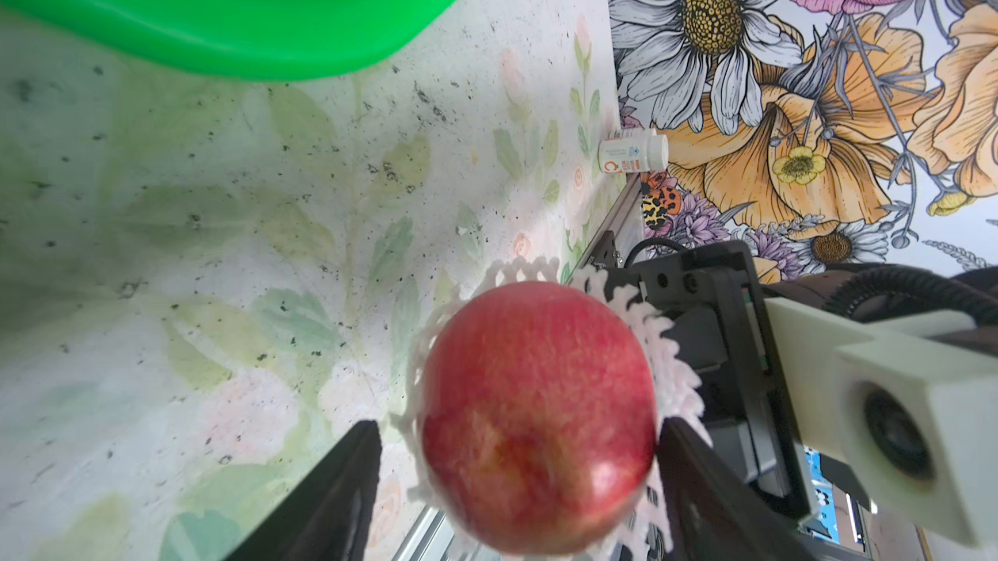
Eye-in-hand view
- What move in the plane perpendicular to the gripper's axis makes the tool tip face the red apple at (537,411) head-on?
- 3 mm right and 16 mm up.
